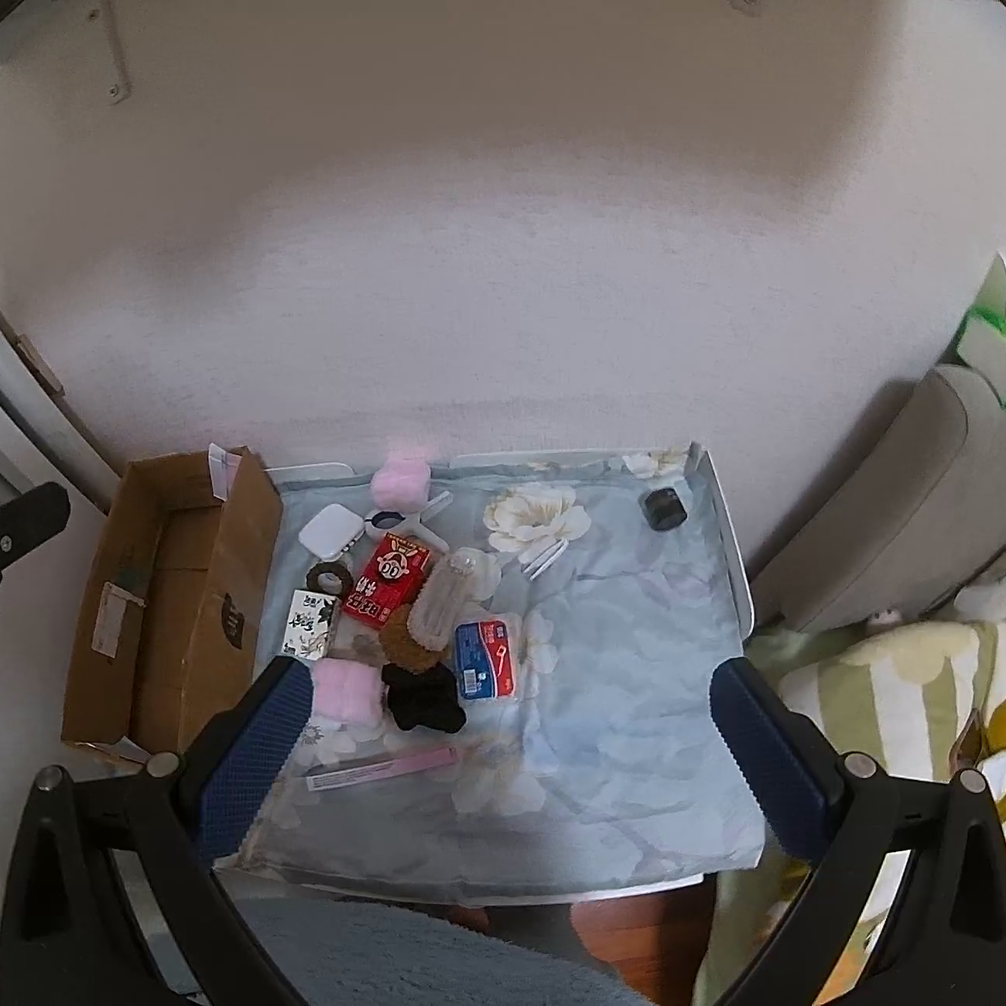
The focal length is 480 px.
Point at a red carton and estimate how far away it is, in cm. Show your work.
Position in the image: (388, 580)
Opposite edges: (363, 622), (416, 541)
Span in pixels = sqrt((416 - 363)**2 + (622 - 541)**2) = 97 px
Physical span ~ 8.7 cm
Distance = focal length * physical span / span in pixels = 480 * 8.7 / 97 = 43.1 cm
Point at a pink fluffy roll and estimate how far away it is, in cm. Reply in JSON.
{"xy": [346, 691], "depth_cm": 35.1}
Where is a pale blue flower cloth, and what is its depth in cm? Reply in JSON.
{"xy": [624, 634], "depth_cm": 40.1}
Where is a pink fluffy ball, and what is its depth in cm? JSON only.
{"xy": [399, 477], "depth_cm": 44.1}
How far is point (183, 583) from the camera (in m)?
0.433
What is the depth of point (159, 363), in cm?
34.2
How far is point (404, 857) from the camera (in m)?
0.312
